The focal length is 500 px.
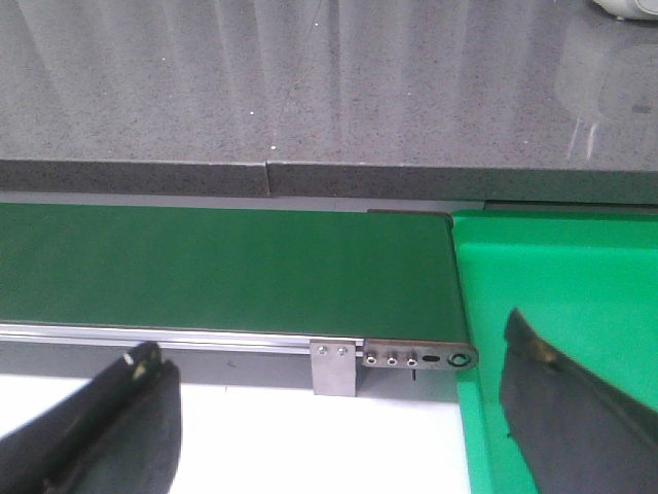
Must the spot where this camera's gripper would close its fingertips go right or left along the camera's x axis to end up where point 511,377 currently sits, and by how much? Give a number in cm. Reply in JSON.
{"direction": "right", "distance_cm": 3.7}

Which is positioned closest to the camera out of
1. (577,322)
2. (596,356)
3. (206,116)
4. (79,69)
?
(596,356)

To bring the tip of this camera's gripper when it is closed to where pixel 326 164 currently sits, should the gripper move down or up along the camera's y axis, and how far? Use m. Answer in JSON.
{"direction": "up", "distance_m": 0.102}

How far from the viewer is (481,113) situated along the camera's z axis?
573 mm

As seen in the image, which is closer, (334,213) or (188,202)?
(334,213)

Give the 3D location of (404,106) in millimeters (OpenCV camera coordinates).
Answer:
(92, -150, 594)

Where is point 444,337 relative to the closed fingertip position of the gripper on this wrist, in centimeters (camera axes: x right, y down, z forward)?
(8.2, 4.1, 24.7)

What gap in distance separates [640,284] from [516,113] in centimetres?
21.8

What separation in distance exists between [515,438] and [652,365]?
38.8cm

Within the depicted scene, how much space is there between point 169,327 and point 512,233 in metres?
0.353

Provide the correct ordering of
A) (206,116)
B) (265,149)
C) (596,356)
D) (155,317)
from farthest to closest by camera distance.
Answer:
(206,116), (265,149), (596,356), (155,317)

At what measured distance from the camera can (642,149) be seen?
503mm

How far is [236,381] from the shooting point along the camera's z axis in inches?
16.64

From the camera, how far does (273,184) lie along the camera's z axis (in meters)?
0.522

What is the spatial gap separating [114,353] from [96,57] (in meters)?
0.484

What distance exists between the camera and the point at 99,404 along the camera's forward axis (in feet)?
0.278

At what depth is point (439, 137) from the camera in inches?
20.98

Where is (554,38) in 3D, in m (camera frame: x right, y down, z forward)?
(0.337, -0.289, 0.752)

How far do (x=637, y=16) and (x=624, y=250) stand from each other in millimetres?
471

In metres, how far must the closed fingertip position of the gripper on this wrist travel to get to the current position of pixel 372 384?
0.315

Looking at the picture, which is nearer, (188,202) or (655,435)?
(655,435)

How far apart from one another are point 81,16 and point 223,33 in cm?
28.2

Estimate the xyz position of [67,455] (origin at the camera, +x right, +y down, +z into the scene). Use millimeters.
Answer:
(-37, 32, 73)

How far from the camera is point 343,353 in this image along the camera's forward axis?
14.55 inches

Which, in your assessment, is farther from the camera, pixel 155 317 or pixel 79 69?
pixel 79 69

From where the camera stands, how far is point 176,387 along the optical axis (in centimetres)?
11.9

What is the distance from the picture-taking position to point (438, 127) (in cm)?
55.1
